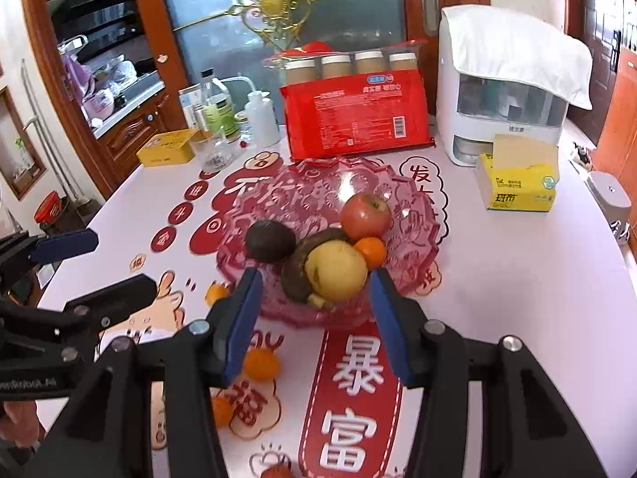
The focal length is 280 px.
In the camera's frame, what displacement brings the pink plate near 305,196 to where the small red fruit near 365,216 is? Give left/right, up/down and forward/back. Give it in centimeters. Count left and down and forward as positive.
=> [-7.8, +2.7, -9.1]
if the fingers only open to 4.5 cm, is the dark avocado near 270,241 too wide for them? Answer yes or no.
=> Yes
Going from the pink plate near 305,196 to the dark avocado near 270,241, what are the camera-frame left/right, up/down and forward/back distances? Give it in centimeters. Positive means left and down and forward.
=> [+3.8, +5.6, -10.8]
